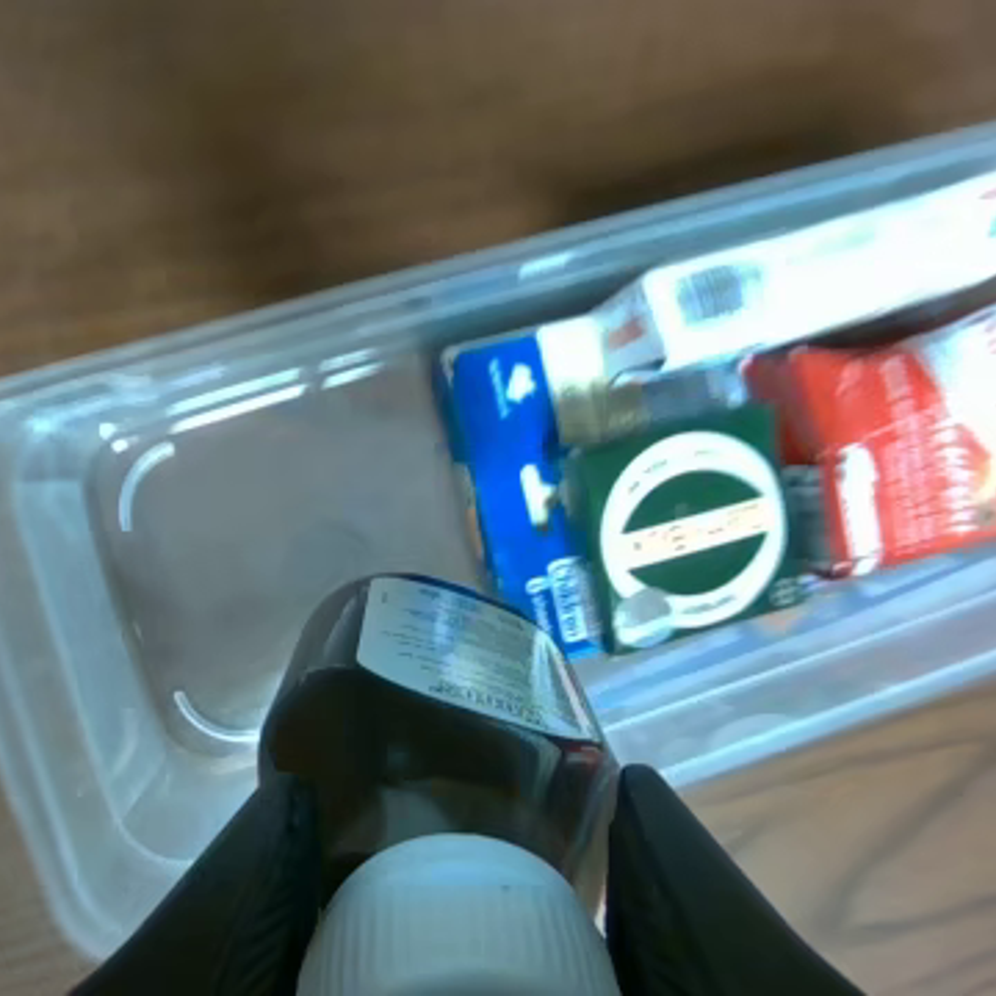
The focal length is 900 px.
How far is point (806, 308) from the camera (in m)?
0.236
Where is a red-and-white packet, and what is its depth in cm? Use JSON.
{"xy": [925, 416], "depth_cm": 25.3}
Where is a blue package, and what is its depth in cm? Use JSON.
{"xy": [502, 405], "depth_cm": 27.2}
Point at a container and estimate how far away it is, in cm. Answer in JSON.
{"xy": [170, 482], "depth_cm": 28.9}
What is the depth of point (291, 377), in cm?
29.4
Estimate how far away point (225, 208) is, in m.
0.290
